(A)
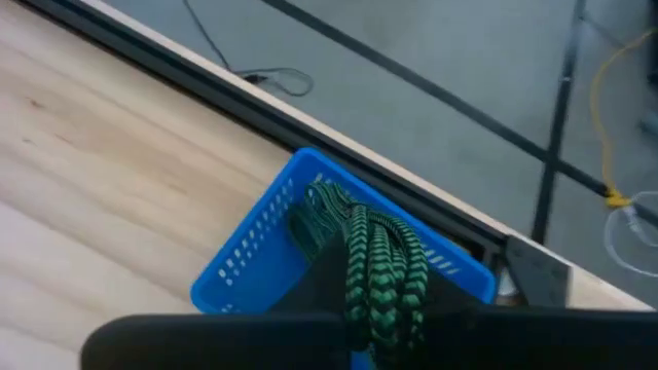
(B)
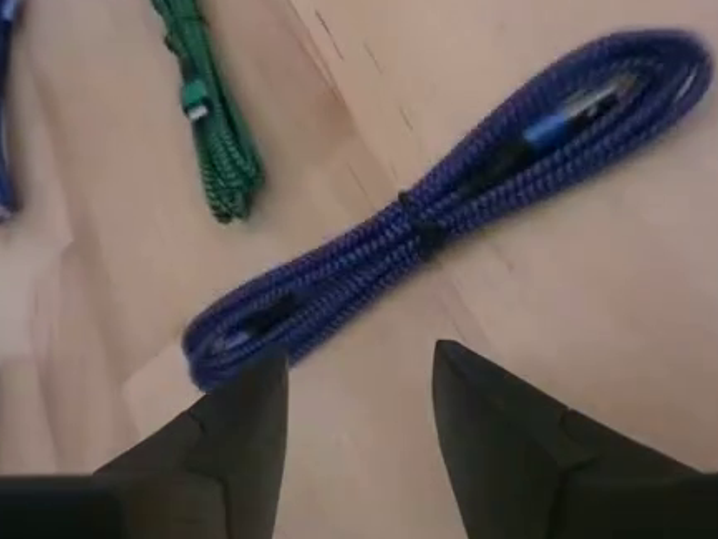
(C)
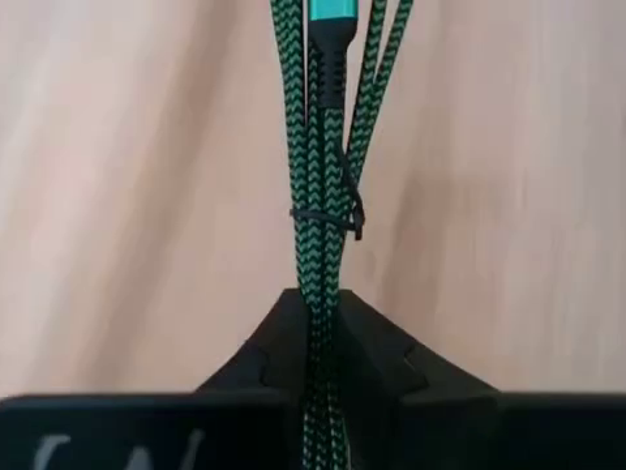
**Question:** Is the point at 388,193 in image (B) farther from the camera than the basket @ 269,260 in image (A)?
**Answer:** Nope.

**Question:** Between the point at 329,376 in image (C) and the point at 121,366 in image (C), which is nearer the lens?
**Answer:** The point at 329,376 in image (C).

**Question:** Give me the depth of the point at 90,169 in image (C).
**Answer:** 9.4 inches.

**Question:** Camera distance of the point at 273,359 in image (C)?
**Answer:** 2.7 inches.

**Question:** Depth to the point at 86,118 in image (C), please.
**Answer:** 9.7 inches.

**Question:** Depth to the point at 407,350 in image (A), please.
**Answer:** 2.6 inches.

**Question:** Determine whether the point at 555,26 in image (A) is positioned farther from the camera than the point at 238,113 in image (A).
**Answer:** Yep.

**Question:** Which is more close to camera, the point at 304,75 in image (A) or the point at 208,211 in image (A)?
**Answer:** The point at 208,211 in image (A).

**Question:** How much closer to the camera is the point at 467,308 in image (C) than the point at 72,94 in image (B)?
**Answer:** 3.2 inches.

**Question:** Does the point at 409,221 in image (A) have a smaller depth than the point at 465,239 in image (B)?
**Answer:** Nope.

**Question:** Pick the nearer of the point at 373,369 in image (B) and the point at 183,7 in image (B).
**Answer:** The point at 373,369 in image (B).

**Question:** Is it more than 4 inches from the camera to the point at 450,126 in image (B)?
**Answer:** Yep.

